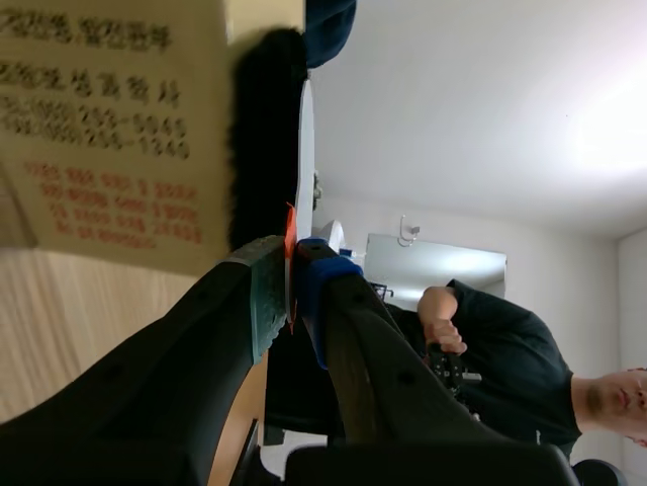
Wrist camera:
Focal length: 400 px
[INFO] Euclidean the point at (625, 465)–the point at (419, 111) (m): 2.2
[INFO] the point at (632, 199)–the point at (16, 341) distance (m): 2.4
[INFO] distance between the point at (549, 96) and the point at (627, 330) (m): 1.6
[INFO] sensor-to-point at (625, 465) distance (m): 2.1
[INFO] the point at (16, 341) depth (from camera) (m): 0.2
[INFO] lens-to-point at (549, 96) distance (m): 1.4
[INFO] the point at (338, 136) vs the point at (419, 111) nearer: point at (419, 111)
